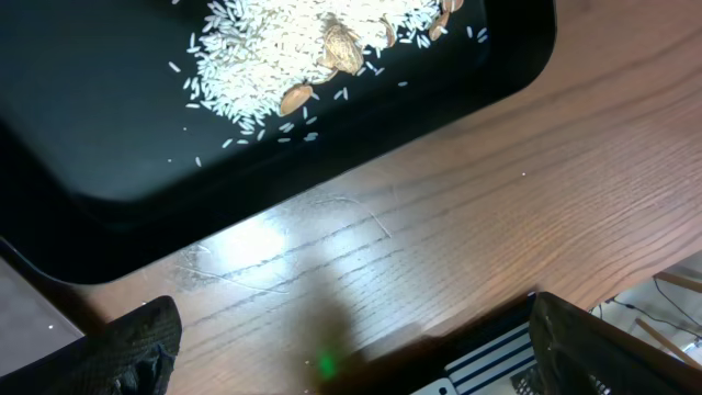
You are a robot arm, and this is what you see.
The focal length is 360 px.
For this photo, is the spot at pixel (548,226) or the spot at pixel (219,66) closer to the camera?
(A) the spot at pixel (219,66)
(B) the spot at pixel (548,226)
A
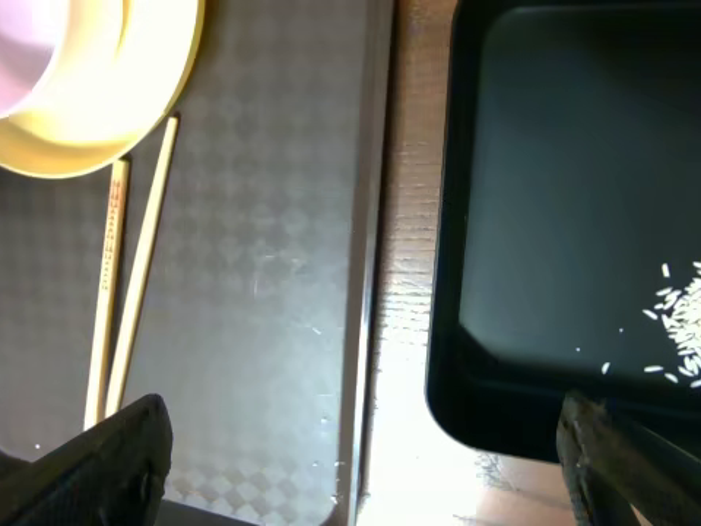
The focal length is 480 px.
For this photo, is the spot at pixel (336,460) or the spot at pixel (454,94) closer to the camera?
(A) the spot at pixel (336,460)
(B) the spot at pixel (454,94)
B
